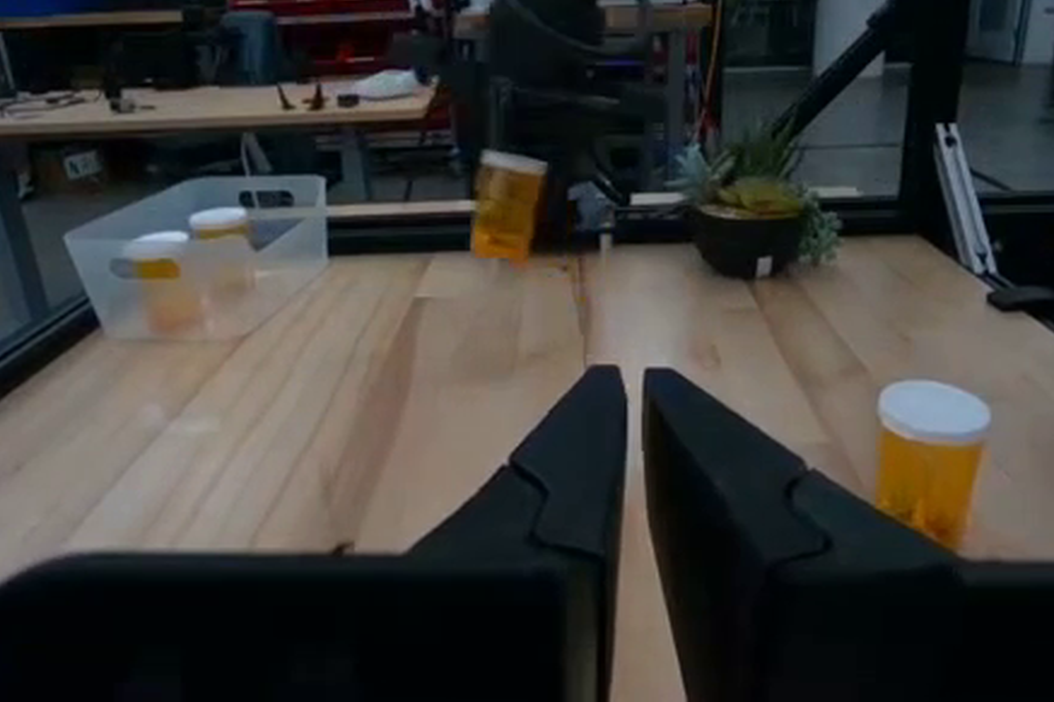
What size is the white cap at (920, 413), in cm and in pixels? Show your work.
True span ~ 4.6 cm
Endpoints: (879, 413), (990, 413)
Span in the image = 990 - 879 = 111 px
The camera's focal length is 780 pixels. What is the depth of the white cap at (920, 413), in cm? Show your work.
Distance from the camera = focal length * true span / span in the image = 780 * 4.6 / 111 = 32.3 cm
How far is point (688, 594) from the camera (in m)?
0.082
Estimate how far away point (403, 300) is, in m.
0.649
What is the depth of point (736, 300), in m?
0.623
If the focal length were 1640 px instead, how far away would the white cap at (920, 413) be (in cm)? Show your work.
Distance from the camera = focal length * true span / span in the image = 1640 * 4.6 / 111 = 68.0 cm
